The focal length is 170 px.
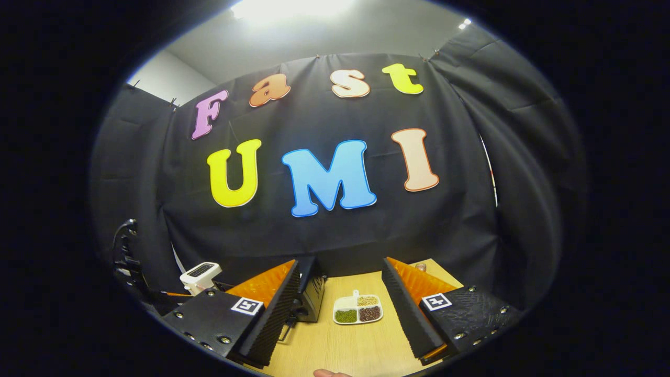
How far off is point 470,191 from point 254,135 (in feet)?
3.504

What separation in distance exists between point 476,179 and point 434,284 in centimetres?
83.0

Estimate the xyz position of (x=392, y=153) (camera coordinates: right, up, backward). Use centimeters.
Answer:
(23.5, 18.1, -65.3)

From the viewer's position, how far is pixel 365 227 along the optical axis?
664 mm

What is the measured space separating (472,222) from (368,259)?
55.9cm

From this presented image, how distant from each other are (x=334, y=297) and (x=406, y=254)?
38.5 centimetres

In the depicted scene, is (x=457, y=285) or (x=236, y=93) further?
(x=236, y=93)

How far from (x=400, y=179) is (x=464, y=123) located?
54.4 centimetres

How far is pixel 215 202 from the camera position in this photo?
64.9 cm

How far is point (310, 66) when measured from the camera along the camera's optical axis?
2.287 feet

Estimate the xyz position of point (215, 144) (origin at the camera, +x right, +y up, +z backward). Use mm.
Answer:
(-612, 272, -655)

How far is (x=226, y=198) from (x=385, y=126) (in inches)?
31.37

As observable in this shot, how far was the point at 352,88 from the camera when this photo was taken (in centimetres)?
68.6

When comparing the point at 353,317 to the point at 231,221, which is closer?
the point at 353,317

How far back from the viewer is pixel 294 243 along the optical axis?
678 mm

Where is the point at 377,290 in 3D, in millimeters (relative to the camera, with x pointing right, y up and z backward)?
(157, -429, -526)

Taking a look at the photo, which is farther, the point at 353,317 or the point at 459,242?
the point at 459,242

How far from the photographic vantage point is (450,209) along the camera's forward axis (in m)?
0.639

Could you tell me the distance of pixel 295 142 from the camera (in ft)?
2.185

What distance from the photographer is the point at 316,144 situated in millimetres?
663

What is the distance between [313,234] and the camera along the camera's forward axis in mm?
672
